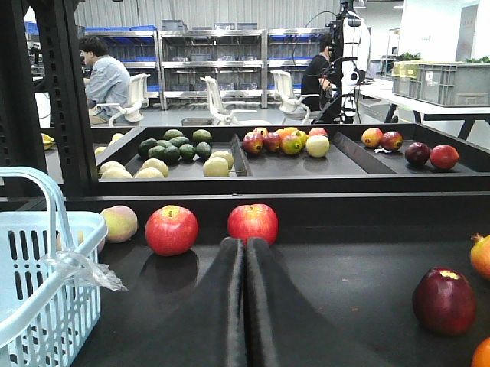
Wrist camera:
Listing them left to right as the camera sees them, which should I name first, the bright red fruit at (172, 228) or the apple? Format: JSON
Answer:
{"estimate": "the bright red fruit"}
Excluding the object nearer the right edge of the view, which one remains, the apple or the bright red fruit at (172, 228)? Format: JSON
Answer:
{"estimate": "the bright red fruit"}
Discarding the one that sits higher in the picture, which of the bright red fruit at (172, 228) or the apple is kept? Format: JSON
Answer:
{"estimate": "the apple"}
